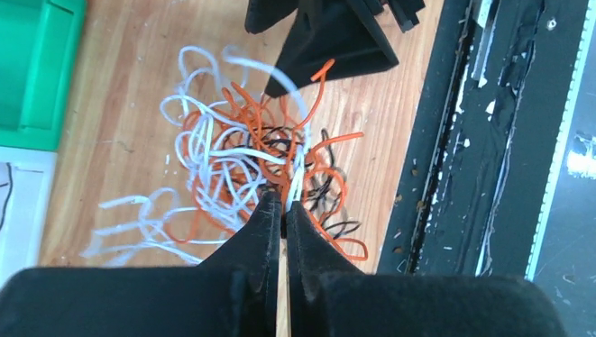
Let me know the depth of the point at (325, 13). Give it in cm. Answer in a sentence.

Looking through the camera, the point at (325, 13) is about 17.2 centimetres away.

What is the distance between the camera and the point at (8, 84)? Give it in cm. Tell me briefly.

The depth of the point at (8, 84) is 30.2 centimetres.

the depth at the point at (441, 168)? Give it in cm. Tell me briefly.

The point at (441, 168) sits 38.5 centimetres from the camera.

the depth at the point at (291, 60)? Give it in cm. Answer in a sentence.

The point at (291, 60) lies at roughly 20.8 centimetres from the camera.

I need the actual distance from the point at (441, 168) to the point at (427, 228), not the on-screen one. Give it in cm. Answer in a sentence.

The point at (427, 228) lies at a distance from the point at (441, 168) of about 6.0 centimetres.

which of the point at (171, 100) and the point at (427, 228) does the camera see from farther away
Answer in a sentence.

Between the point at (171, 100) and the point at (427, 228), the more distant from the lens is the point at (427, 228).

